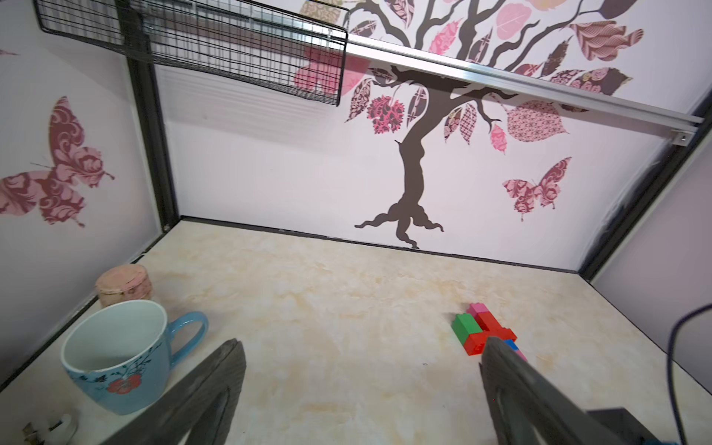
Would a 0.3 metres advance of the TCP along its approach vector fall short of the mug @ x=132, y=334? Format: JSON
Answer: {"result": false}
If I wanted my jaws lined up with the mug @ x=132, y=334, how far would I slide sideways, in m? No need to be exact. Format: JSON Use signs: + is right.
Answer: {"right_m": -0.27}
